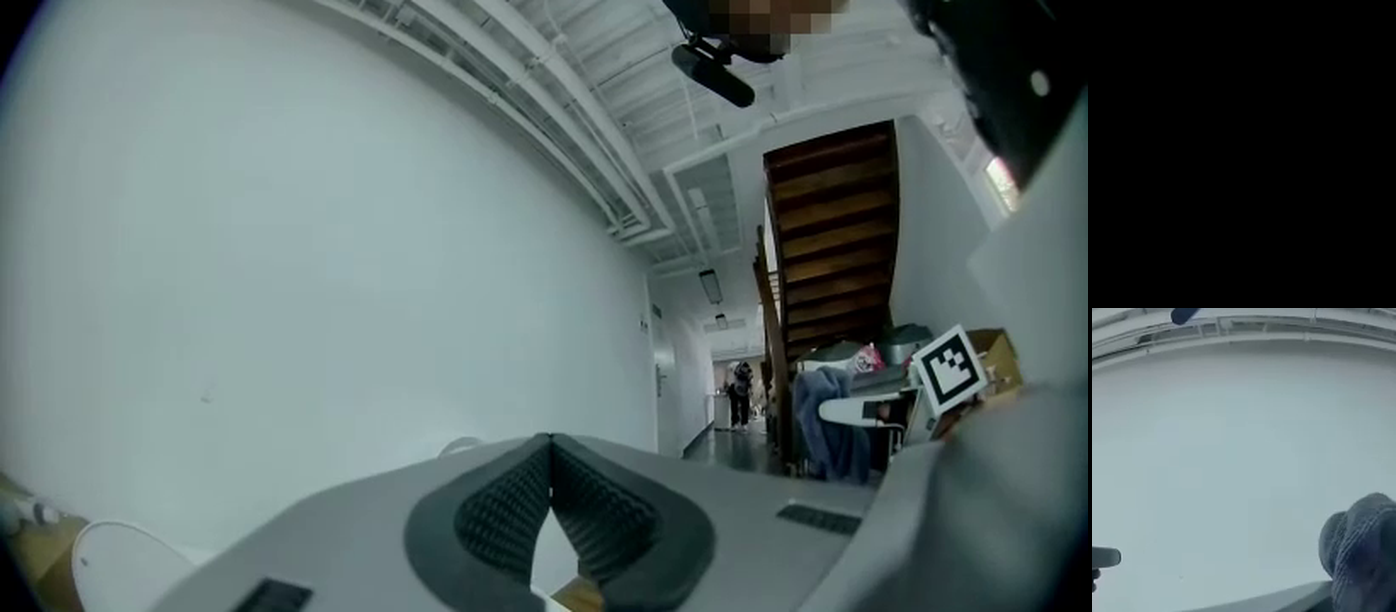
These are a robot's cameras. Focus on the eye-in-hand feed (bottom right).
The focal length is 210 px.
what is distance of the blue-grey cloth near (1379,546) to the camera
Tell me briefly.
Roughly 2.8 inches.
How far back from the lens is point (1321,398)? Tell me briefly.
Point (1321,398) sits about 48.3 inches away.
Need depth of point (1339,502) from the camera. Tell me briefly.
Close to 36.4 inches.
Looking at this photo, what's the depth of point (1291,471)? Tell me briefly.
41.9 inches or so.
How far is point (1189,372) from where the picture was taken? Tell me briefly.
Approximately 62.8 inches.
